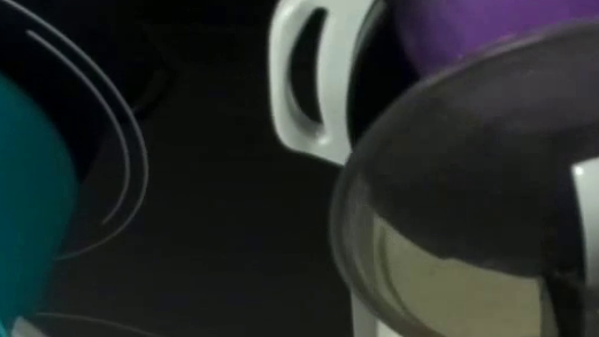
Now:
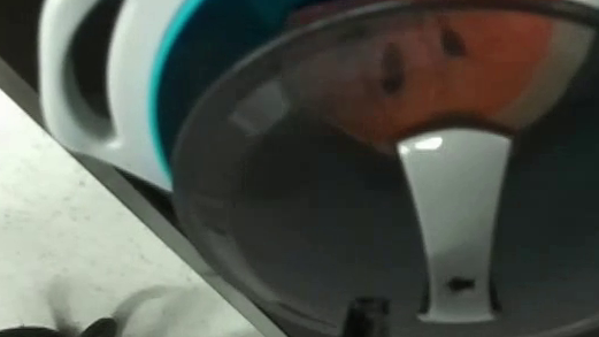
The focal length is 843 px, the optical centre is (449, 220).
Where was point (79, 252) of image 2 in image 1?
out of view
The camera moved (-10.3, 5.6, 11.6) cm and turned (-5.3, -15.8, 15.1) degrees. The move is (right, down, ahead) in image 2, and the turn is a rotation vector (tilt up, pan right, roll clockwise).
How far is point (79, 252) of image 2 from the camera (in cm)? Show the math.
Same point in image 1: out of view, so can't triangulate
Depth: about 34.6 cm
